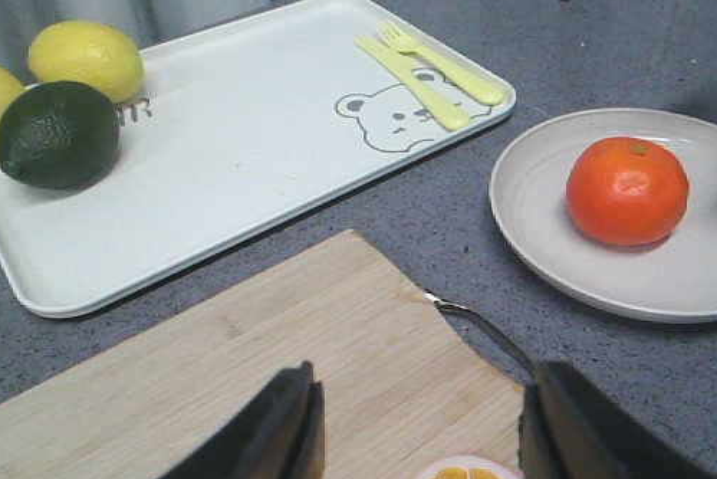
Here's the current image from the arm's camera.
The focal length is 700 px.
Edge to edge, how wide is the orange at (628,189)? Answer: About 3 inches, judging by the image.
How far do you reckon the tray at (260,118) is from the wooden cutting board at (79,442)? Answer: Around 12 inches.
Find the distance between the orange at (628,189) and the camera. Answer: The depth is 16 inches.
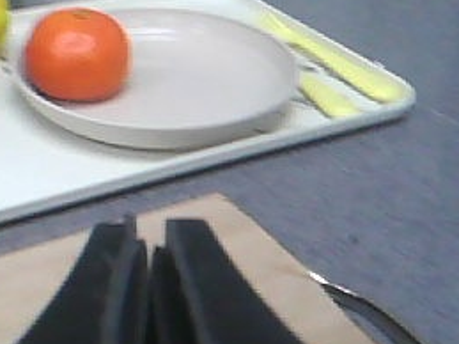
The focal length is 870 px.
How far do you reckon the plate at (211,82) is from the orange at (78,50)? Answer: Around 5 inches.
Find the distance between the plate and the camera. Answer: The depth is 25 inches.
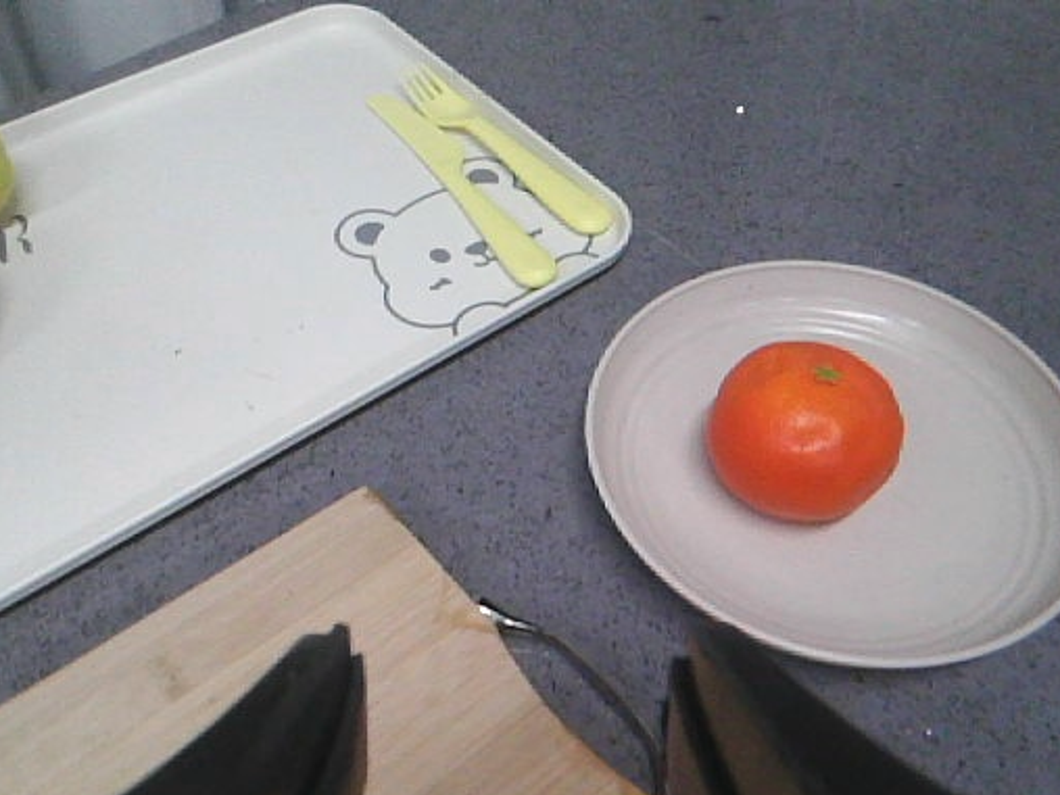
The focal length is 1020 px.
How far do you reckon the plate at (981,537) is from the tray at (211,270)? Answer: Around 14 inches.
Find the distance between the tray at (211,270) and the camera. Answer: The depth is 19 inches.
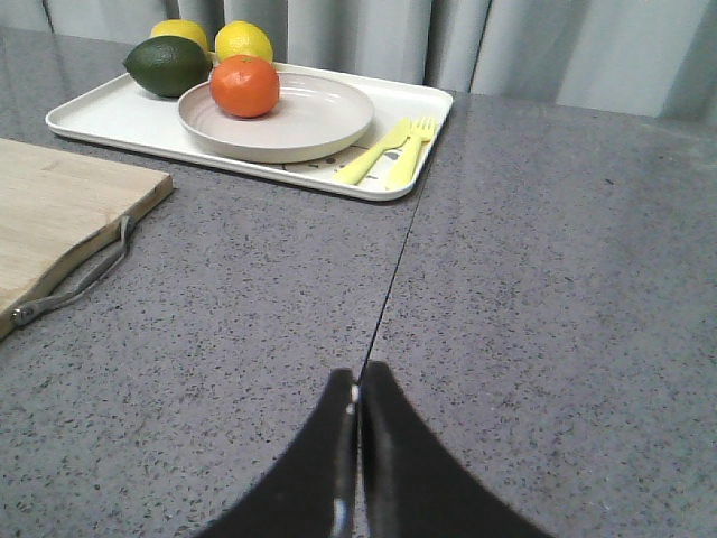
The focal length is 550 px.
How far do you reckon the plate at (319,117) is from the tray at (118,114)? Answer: Around 8 inches.
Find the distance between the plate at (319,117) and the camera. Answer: The depth is 24 inches.
